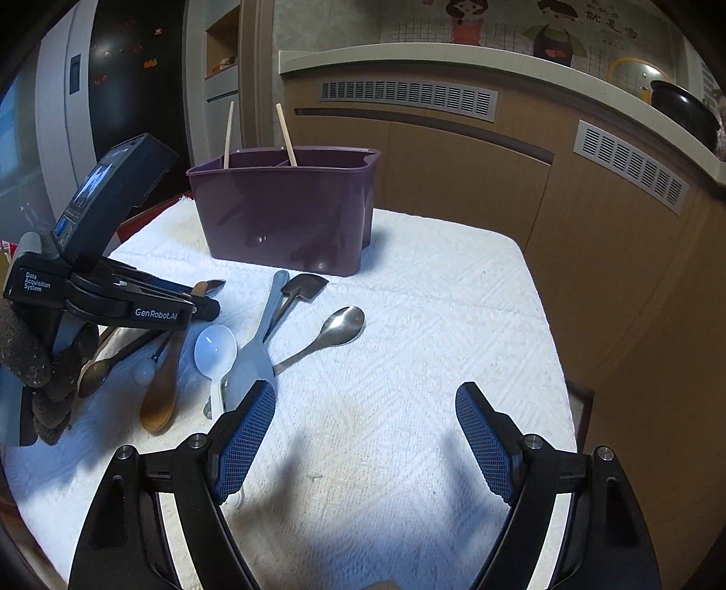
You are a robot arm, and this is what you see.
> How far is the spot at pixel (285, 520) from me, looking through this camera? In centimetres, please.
11.3 centimetres
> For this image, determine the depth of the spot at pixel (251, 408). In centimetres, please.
9.1 centimetres
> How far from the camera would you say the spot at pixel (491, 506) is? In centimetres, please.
11.9 centimetres
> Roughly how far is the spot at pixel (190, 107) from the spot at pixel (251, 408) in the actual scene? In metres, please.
2.428 metres
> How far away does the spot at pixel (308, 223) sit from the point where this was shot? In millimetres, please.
231 millimetres
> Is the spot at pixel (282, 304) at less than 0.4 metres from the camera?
yes
